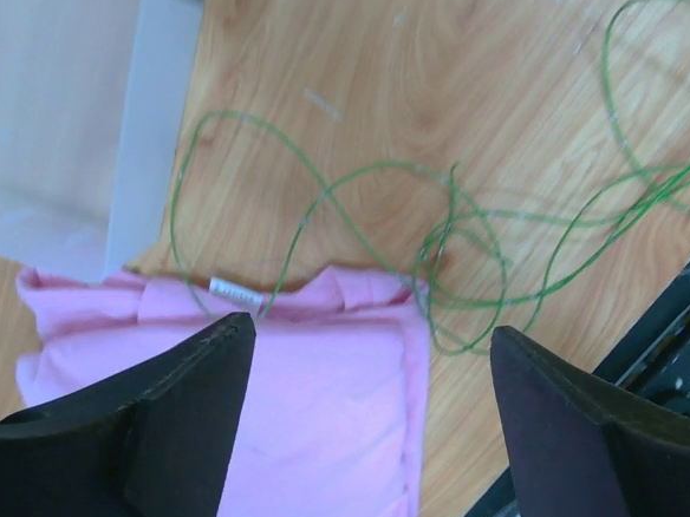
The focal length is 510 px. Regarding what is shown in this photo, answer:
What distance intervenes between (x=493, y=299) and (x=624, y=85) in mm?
128

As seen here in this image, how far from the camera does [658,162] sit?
250mm

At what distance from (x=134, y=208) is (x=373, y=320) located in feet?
0.44

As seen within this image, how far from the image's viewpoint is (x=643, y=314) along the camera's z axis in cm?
27.9

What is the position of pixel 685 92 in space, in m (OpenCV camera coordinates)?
(0.166, -0.081, 0.238)

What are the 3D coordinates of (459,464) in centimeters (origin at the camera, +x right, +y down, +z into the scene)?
(7.5, 13.5, 32.8)

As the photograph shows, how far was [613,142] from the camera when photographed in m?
0.25

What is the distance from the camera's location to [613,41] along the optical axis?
0.23 meters

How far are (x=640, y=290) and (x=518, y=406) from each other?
20.1cm

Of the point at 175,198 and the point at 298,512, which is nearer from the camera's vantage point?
the point at 175,198

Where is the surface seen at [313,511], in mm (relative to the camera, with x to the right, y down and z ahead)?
(-20, 163, 326)

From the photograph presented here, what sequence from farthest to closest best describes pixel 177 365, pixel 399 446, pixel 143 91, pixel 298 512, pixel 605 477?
pixel 298 512 > pixel 399 446 > pixel 143 91 > pixel 177 365 > pixel 605 477

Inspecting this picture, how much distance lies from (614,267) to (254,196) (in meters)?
0.20

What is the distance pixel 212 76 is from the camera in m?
0.26

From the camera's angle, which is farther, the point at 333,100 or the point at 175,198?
the point at 175,198

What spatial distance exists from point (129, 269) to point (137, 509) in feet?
0.80

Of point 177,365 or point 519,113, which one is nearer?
point 177,365

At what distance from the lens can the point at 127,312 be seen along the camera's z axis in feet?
0.98

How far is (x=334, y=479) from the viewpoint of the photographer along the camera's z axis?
314 mm

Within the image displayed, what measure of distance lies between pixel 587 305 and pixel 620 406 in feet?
0.71

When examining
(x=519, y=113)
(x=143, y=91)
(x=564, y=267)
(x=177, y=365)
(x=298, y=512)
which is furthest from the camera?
(x=298, y=512)

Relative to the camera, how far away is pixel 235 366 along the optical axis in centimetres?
13.7

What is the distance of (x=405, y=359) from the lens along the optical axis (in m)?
0.28
